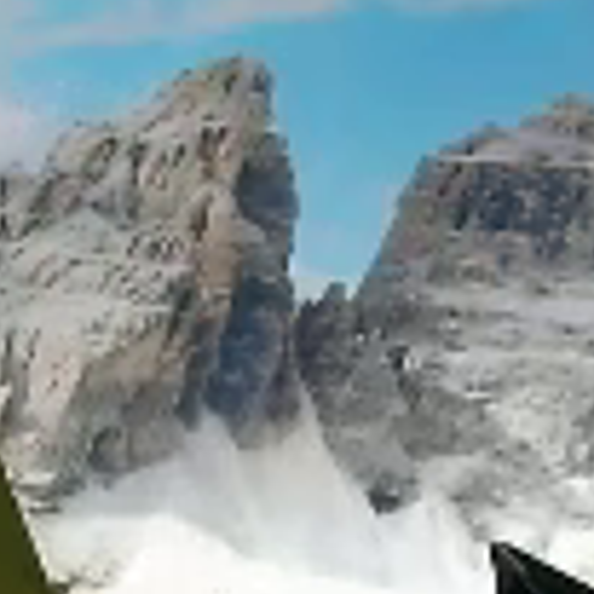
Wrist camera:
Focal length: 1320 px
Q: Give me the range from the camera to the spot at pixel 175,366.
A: 73.2 centimetres.
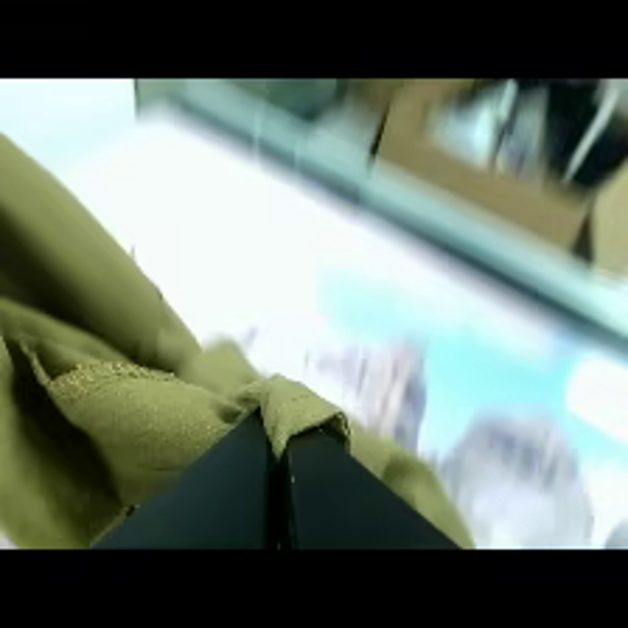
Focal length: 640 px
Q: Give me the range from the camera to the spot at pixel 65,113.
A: 122.9 centimetres.
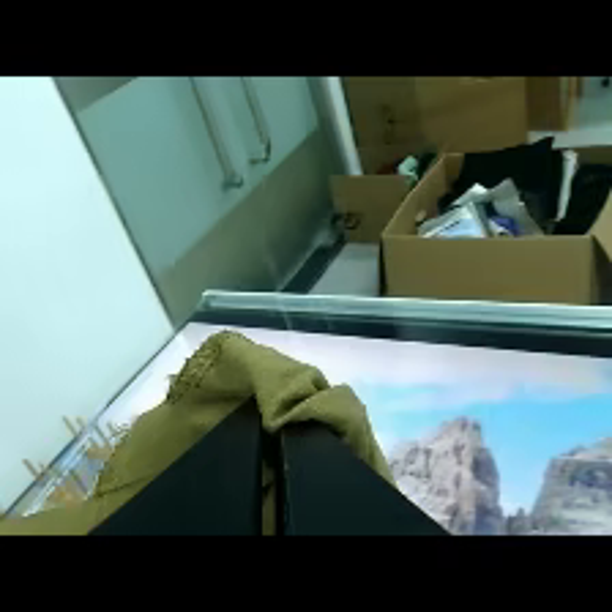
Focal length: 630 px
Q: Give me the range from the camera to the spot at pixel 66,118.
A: 129.7 centimetres.
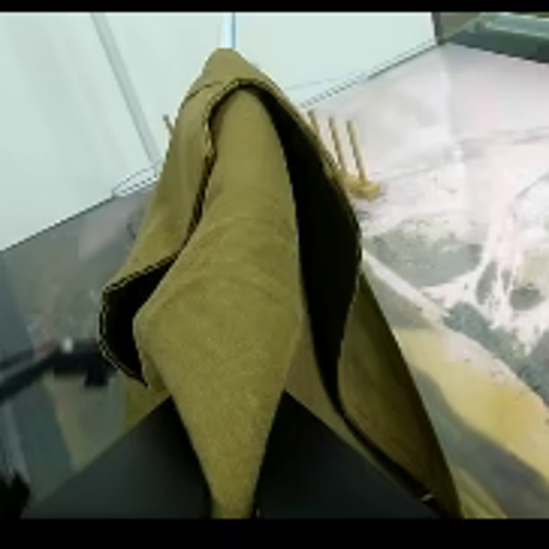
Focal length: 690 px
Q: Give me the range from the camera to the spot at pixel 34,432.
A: 69.3 centimetres.
